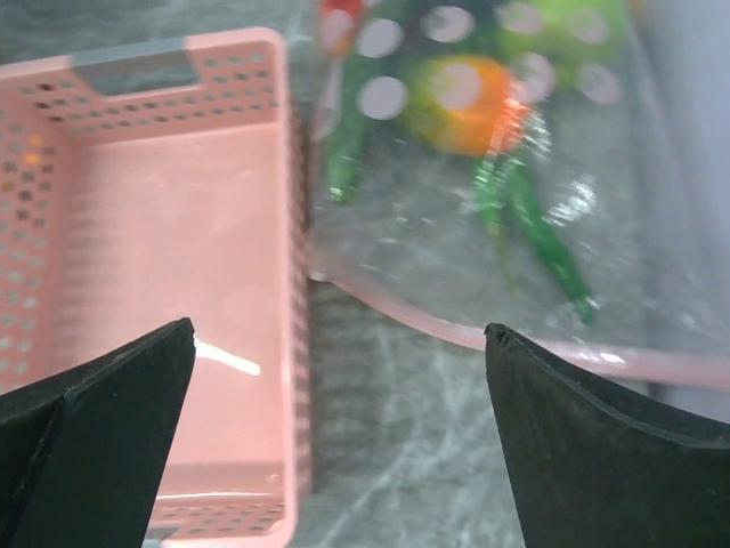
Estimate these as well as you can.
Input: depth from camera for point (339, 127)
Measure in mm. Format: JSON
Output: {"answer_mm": 282}
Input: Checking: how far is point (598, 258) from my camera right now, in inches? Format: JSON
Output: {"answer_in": 12.9}
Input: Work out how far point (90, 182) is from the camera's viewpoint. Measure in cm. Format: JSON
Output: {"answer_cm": 38.1}
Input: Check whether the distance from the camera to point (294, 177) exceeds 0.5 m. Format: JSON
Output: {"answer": false}
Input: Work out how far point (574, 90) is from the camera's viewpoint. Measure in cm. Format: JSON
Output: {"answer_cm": 27.0}
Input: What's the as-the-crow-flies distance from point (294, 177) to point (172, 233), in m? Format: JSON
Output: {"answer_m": 0.128}
